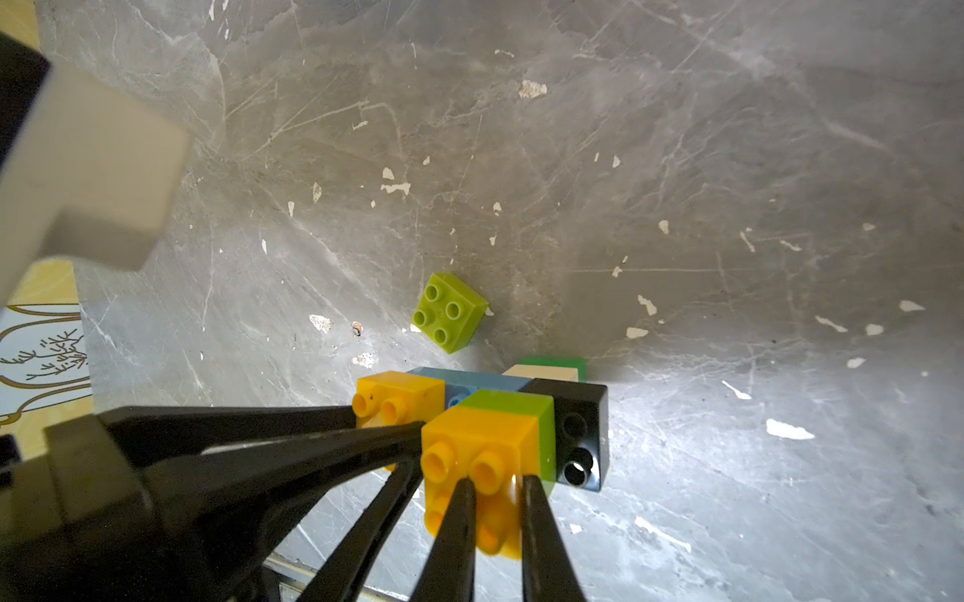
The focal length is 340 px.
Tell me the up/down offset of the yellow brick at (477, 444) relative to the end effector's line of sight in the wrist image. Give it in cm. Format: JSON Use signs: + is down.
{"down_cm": -2.0}
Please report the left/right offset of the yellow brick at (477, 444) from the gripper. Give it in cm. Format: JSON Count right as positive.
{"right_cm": -0.5}
